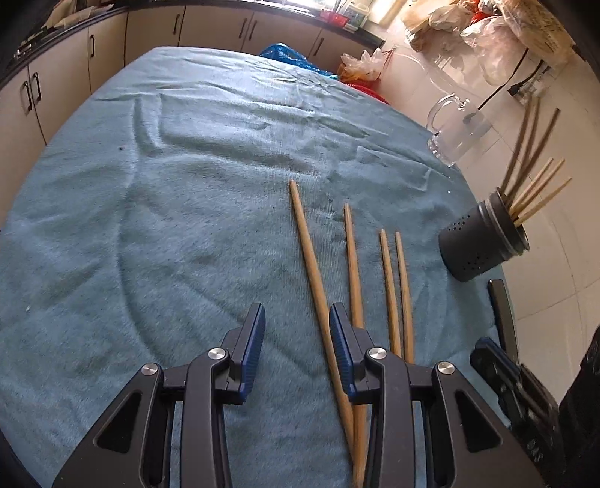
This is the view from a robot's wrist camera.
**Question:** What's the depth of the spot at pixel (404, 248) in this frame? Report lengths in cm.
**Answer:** 20.9 cm.

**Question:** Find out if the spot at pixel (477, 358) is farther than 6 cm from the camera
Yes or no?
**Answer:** Yes.

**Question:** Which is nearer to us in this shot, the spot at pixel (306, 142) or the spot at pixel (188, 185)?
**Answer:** The spot at pixel (188, 185).

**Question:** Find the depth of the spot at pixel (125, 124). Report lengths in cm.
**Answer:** 15.1 cm.

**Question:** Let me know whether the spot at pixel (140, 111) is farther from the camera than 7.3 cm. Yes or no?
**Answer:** Yes.

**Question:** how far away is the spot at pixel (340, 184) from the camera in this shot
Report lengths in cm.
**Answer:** 21.2 cm.

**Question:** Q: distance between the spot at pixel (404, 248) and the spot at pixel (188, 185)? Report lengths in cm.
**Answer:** 19.9 cm.

